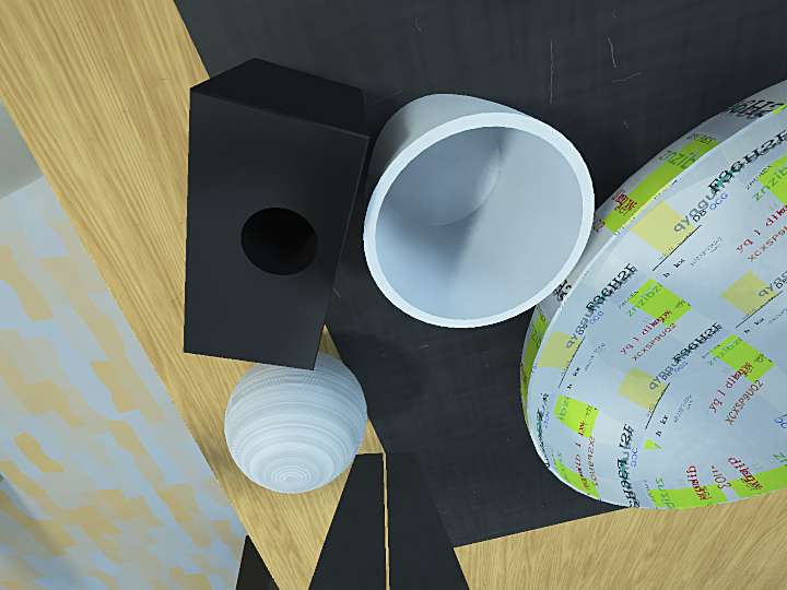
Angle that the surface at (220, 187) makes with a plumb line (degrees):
90 deg
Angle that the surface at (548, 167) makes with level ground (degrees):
87 deg
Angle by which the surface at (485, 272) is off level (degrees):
86 deg
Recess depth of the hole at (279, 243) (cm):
3.3cm
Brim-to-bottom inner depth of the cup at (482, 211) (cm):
6.4cm
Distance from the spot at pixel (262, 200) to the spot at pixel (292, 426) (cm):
10.5cm
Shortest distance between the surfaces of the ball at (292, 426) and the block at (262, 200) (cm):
3.7cm
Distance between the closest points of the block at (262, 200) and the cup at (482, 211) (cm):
0.5cm
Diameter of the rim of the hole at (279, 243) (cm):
2.0cm
